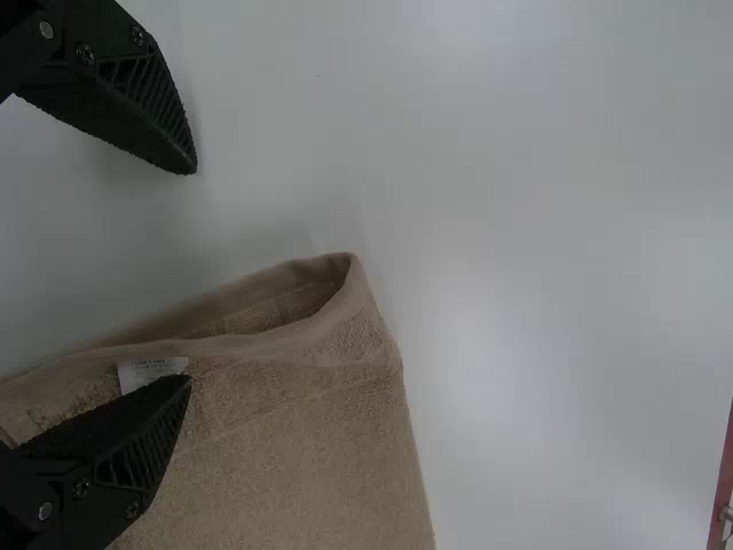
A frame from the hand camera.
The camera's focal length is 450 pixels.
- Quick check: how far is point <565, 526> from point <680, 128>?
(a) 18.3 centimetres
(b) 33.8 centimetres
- (b)
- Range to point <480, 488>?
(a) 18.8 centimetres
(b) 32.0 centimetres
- (b)
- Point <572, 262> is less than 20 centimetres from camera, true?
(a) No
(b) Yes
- (a)
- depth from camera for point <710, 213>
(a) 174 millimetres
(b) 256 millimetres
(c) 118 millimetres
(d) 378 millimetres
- (d)
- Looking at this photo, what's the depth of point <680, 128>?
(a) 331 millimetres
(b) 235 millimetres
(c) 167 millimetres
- (a)
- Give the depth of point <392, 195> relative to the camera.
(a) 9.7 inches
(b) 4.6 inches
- (a)
